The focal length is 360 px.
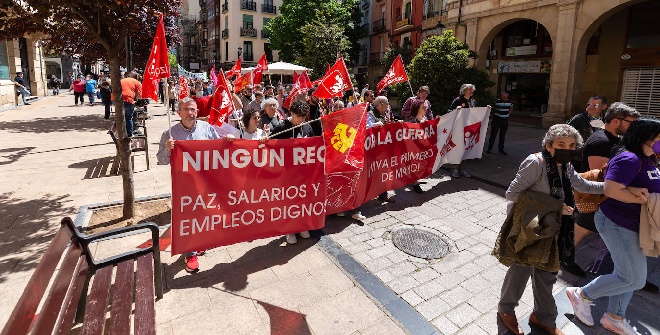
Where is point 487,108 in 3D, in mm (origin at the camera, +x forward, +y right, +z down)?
(7250, 3177, -1198)

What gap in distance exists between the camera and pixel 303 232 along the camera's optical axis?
466 cm

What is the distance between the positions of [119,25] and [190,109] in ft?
6.63

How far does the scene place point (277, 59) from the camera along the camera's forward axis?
53.3 m

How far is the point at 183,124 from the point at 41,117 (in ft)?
49.3

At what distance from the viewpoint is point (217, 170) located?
11.7 feet

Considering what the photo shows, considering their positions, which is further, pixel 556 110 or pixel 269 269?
pixel 556 110

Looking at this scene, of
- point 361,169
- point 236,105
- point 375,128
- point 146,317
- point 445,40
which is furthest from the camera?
point 445,40

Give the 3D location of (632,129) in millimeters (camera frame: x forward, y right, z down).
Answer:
(2887, 2431, -303)

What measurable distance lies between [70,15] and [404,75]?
5.64 metres

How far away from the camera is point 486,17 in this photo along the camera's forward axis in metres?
17.1

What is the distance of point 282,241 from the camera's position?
4.61 meters

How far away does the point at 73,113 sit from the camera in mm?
17500

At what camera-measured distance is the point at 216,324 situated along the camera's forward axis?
9.87 feet

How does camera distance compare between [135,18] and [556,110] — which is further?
[556,110]

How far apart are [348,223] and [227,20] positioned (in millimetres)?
52755

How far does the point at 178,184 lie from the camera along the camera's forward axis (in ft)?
11.1

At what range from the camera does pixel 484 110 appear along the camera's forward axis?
23.9 feet

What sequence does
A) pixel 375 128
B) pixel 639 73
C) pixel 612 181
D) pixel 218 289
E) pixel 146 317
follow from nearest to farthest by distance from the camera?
1. pixel 146 317
2. pixel 612 181
3. pixel 218 289
4. pixel 375 128
5. pixel 639 73

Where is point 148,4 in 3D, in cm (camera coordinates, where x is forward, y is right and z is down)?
(534, -270, -242)

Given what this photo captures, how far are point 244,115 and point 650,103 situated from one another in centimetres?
1713

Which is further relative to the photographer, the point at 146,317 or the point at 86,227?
the point at 86,227

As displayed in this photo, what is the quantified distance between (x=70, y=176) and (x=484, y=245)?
741 centimetres
